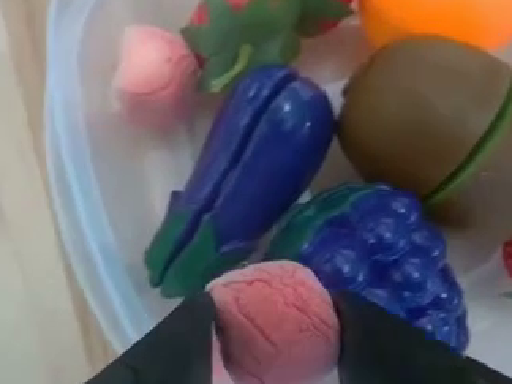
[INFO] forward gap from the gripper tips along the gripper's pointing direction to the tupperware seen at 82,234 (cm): 6.8
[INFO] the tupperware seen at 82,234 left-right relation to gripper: left
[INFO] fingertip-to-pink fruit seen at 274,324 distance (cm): 1.3
